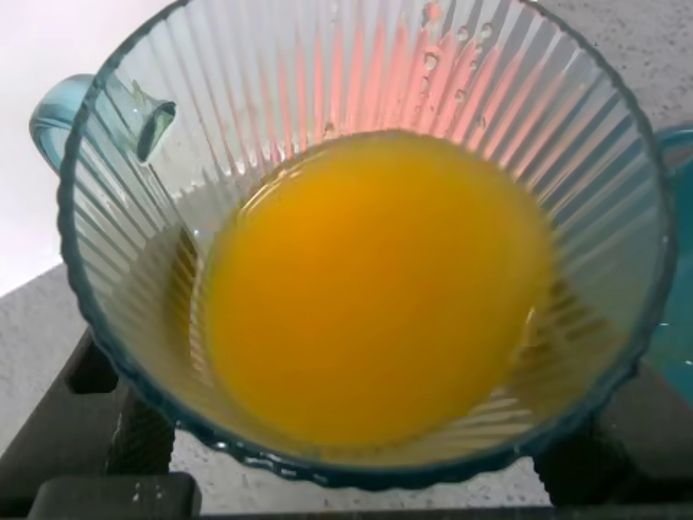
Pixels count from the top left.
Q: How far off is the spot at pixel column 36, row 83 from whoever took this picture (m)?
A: 0.312 m
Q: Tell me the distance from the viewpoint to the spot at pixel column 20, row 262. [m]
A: 0.436 m
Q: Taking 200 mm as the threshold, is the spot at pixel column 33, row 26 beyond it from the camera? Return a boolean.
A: True
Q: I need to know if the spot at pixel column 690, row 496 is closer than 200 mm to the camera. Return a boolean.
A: True
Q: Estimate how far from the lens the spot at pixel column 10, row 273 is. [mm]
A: 443 mm
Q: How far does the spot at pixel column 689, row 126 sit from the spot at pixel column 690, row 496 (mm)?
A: 334 mm
